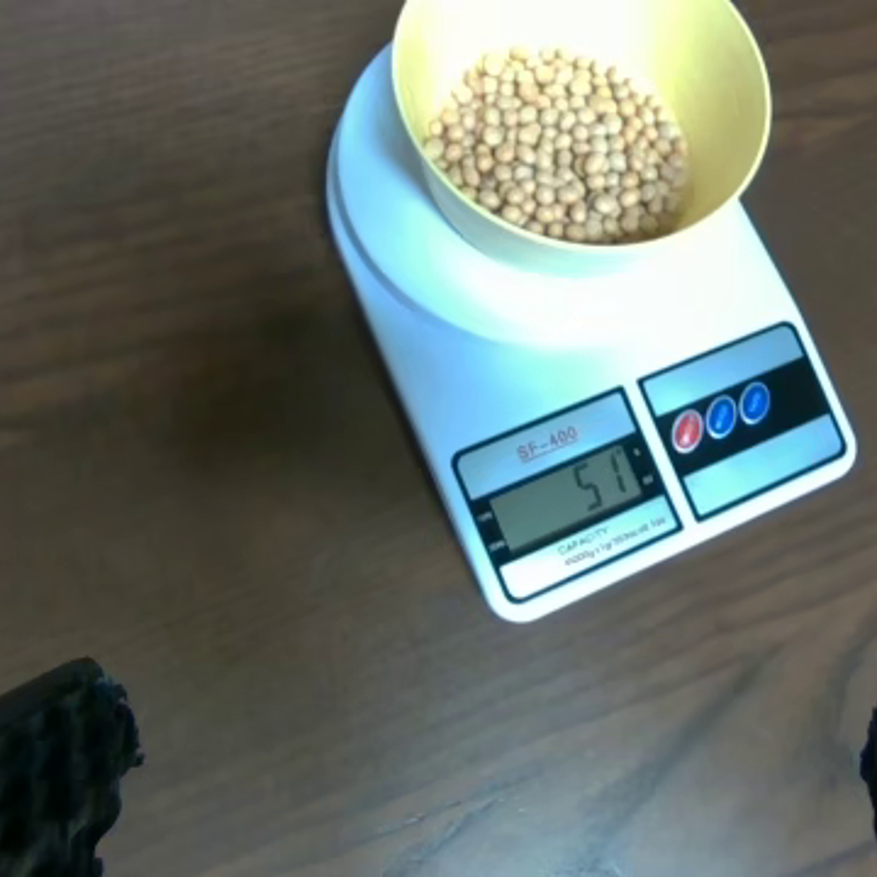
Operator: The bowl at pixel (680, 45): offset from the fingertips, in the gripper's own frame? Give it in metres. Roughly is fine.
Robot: Right: 0.06 metres, up: 0.07 metres, forward: 0.24 metres.
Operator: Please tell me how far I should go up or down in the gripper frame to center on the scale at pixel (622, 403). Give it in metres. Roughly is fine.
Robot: Down: 0.04 metres.
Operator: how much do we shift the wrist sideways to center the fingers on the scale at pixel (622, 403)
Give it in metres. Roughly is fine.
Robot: Right: 0.04 metres.
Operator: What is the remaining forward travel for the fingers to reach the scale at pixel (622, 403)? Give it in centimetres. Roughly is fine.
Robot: 19 centimetres.
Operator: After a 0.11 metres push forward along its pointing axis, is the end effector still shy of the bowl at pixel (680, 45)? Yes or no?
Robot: Yes.
